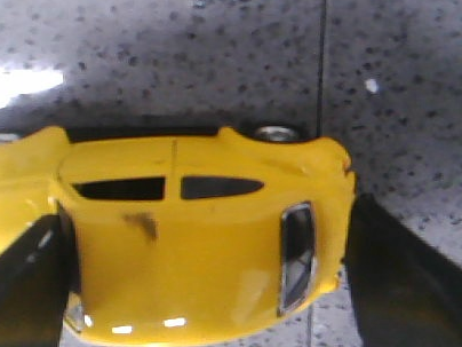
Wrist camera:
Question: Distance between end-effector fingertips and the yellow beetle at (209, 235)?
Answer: Estimated at 0.9 centimetres.

